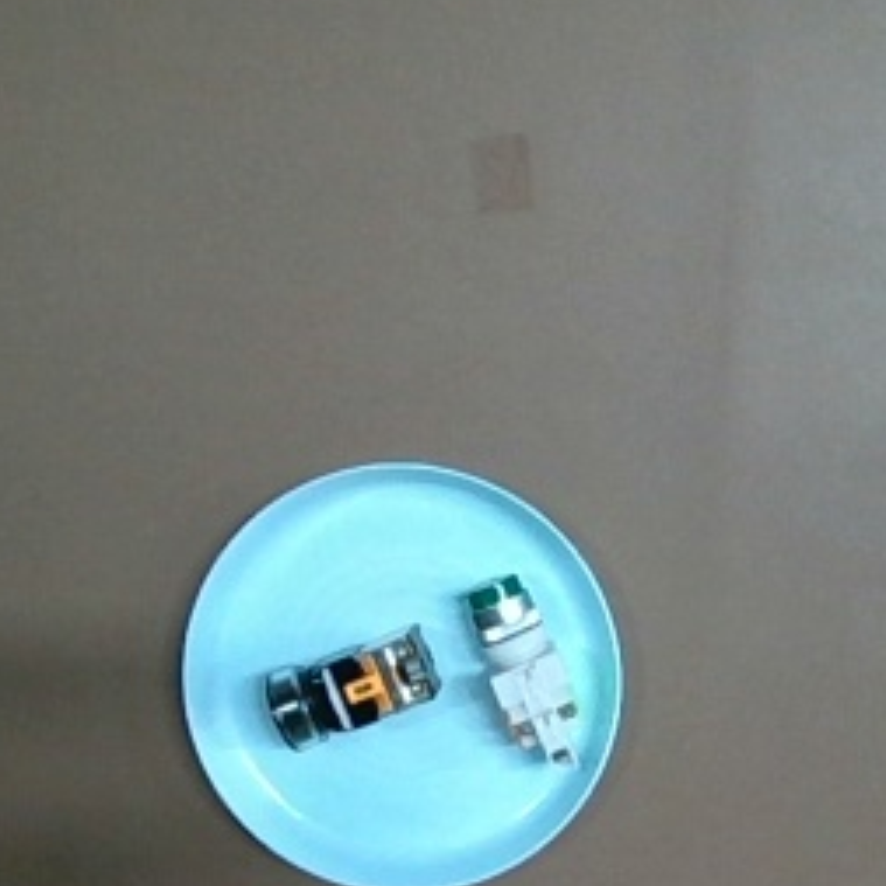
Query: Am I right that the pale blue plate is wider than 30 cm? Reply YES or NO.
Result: NO
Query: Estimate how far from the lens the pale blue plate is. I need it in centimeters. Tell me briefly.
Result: Estimated at 59.1 cm.
